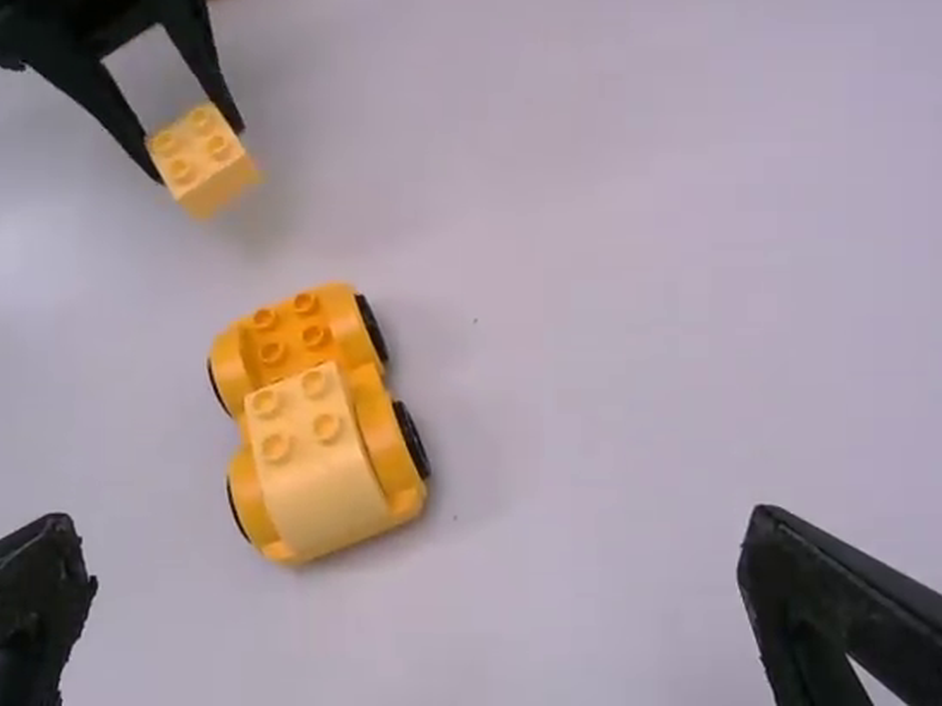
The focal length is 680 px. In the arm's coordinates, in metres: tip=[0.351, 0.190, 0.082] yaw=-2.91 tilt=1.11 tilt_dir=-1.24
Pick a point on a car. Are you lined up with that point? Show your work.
Car: at (315, 428)
Spot straight below the gripper: (500, 676)
Gap right in the picture ≈ -0.045 m
Gap up in the picture ≈ 0.061 m
Picture right, in the arm's axes = (cos(yaw), sin(yaw)) = (cos(-2.91), sin(-2.91)) = (-0.973, -0.230)
Picture up, in the arm's axes = (-sin(yaw), cos(yaw)) = (0.230, -0.973)
Move = gap right · picture right + gap up · picture up = -0.045 · (-0.973, -0.230) + 0.061 · (0.230, -0.973) = (0.058, -0.049) m
New position = tip + move = (0.351, 0.190) + (0.058, -0.049) = (0.409, 0.141) m
Distance to move = √(0.058² + (-0.049)²) = 0.076 m
Lined up (within 0.02 m)? 0.076 ≥ 0.02, so no
